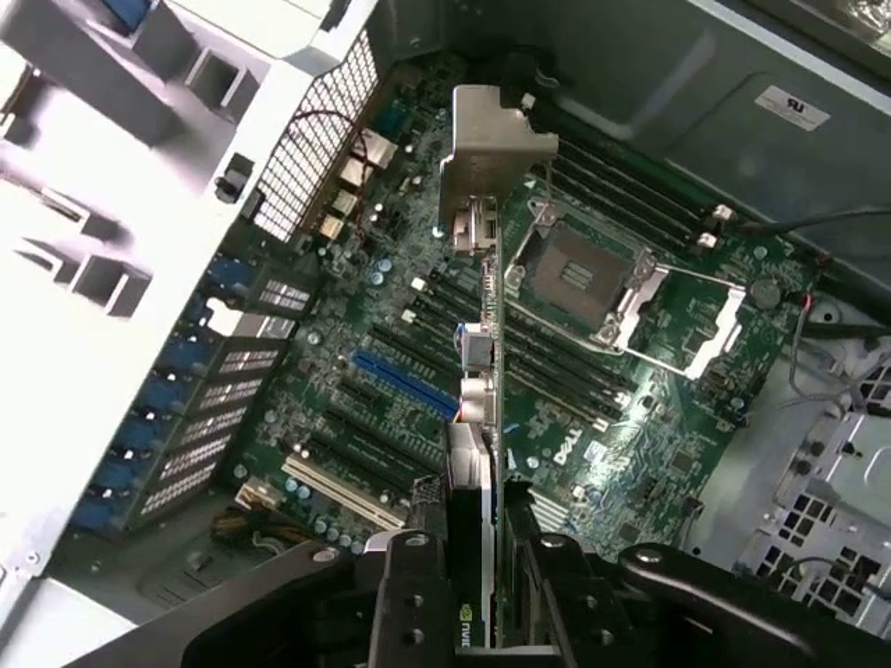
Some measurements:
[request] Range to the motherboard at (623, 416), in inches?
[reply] The depth is 14.2 in.
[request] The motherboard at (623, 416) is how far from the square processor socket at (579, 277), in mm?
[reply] About 96 mm apart.
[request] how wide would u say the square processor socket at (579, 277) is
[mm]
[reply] 58 mm
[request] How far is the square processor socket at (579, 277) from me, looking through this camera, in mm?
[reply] Roughly 362 mm.
